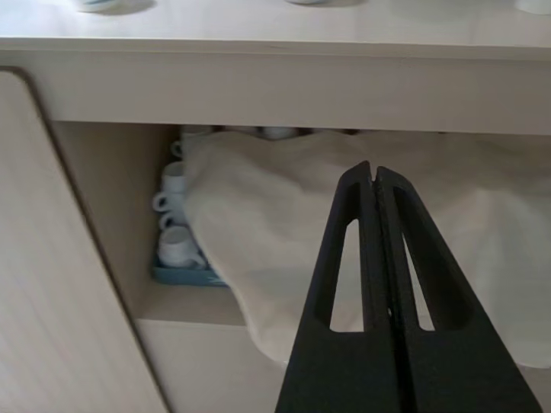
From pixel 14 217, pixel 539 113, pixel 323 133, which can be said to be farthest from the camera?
pixel 323 133

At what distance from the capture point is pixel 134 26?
1.904 feet

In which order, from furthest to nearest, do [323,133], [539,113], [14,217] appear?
[323,133]
[14,217]
[539,113]

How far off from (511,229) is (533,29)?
13.28 inches

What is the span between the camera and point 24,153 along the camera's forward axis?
0.667 metres

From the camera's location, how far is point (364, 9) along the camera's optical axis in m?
0.585

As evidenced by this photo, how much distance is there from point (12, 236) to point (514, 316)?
78.0 centimetres

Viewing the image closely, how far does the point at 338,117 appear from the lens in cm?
57.1

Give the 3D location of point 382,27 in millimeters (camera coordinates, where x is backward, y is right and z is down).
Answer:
(-540, 120, -200)

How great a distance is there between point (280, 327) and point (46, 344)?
0.441 metres

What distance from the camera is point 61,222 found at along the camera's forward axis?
737 millimetres

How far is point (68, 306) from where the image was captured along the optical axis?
0.866 m

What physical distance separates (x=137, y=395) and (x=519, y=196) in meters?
0.813

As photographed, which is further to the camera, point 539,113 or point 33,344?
point 33,344

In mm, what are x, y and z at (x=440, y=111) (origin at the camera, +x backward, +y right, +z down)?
(-541, 186, -107)

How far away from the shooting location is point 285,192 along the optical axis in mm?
840

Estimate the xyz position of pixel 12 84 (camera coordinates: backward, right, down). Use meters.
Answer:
(-0.603, -0.299, -0.141)

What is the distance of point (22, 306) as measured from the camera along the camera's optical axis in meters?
0.889

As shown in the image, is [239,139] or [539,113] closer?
[539,113]

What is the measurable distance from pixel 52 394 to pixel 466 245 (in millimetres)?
882

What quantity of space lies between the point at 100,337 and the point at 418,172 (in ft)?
2.040

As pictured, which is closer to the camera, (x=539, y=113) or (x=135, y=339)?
(x=539, y=113)

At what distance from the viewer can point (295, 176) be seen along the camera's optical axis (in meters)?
0.850
